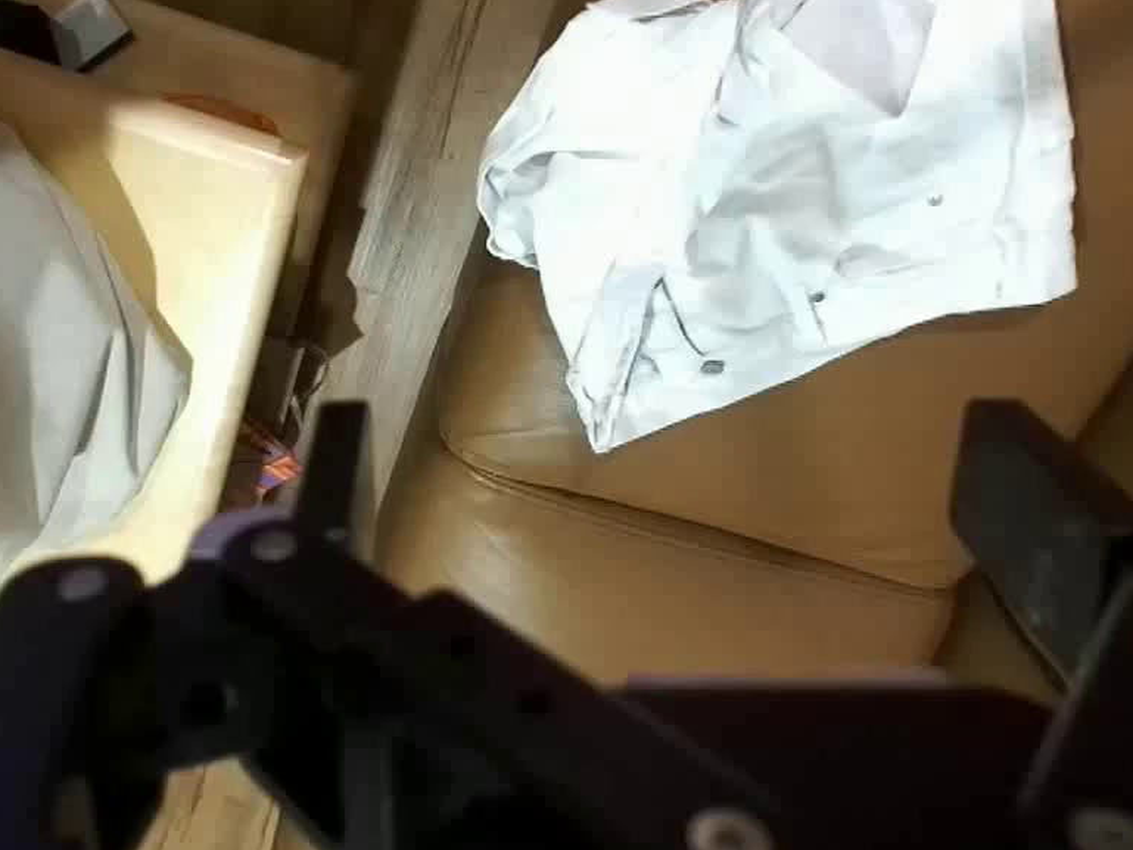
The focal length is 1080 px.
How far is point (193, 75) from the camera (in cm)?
108.1
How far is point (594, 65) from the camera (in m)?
0.711
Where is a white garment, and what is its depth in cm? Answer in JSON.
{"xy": [780, 153], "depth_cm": 70.4}
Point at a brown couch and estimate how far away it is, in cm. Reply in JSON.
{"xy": [728, 551], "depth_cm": 94.4}
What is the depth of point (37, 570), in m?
0.109
